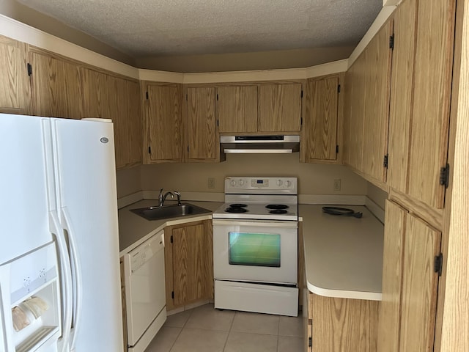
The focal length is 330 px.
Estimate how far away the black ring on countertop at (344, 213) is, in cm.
297.9
